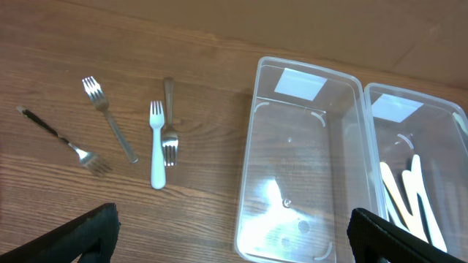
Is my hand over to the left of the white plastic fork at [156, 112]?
no
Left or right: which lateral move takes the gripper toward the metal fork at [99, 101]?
left
